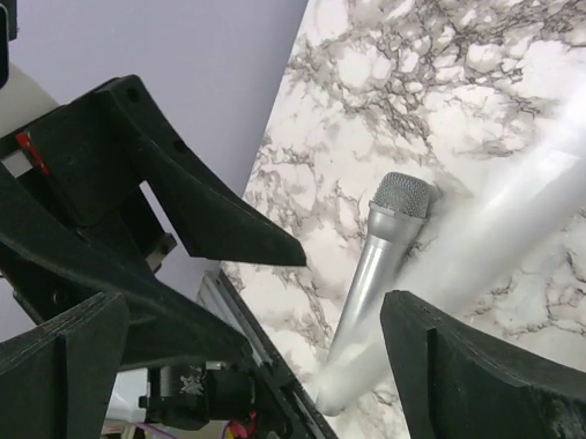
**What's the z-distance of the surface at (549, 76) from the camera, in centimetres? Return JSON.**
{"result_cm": 33.0}

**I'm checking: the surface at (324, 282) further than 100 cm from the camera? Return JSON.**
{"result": false}

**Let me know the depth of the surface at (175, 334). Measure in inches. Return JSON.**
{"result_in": 6.9}

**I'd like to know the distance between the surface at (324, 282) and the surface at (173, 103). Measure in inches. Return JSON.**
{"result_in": 15.2}

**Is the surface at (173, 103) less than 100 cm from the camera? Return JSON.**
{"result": true}

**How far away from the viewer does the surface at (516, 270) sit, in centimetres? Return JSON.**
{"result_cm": 31.8}

